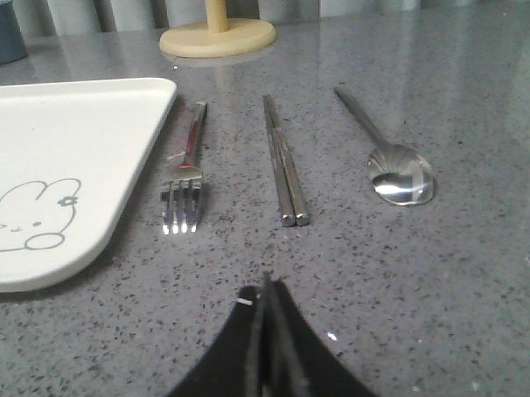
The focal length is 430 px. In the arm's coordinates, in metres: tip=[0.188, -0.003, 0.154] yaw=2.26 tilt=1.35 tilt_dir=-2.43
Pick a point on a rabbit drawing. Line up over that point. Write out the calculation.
Rabbit drawing: at (28, 214)
Going straight down, the gripper lands: below the picture
Error right in the picture ≈ -0.141 m
Error up in the picture ≈ 0.124 m
Picture right, in the arm's axes = (cos(yaw), sin(yaw)) = (cos(2.26), sin(2.26)) = (-0.636, 0.772)
Picture up, in the arm's axes = (-sin(yaw), cos(yaw)) = (-0.772, -0.636)
Move = error right × picture right + error up × picture up = -0.141 × (-0.636, 0.772) + 0.124 × (-0.772, -0.636) = (-0.006, -0.188) m
Target = tip + move = (0.188, -0.003) + (-0.006, -0.188) = (0.182, -0.191) m
Distance to move = √((-0.006)² + (-0.188)²) = 0.188 m
Lined up already (within 0.02 m)? 0.188 ≥ 0.02, so no
